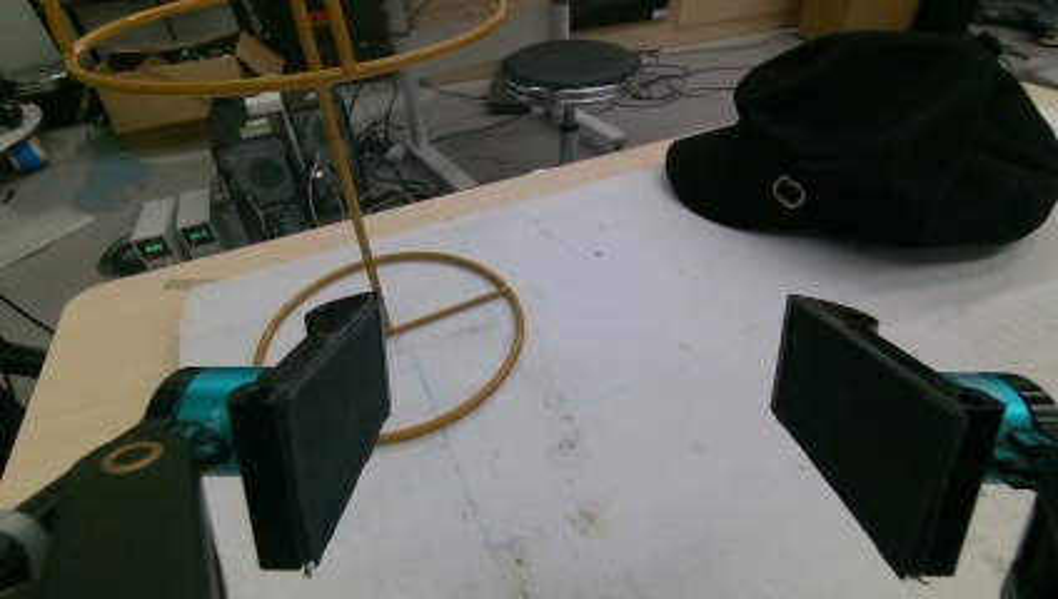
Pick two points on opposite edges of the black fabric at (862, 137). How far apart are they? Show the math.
True size ≈ 14.4 cm
Edge pixels: (862, 33), (862, 235)
Size in the image = 235 - 33 = 202 px
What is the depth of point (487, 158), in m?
1.926
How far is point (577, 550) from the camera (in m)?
0.228
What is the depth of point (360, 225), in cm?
27.8
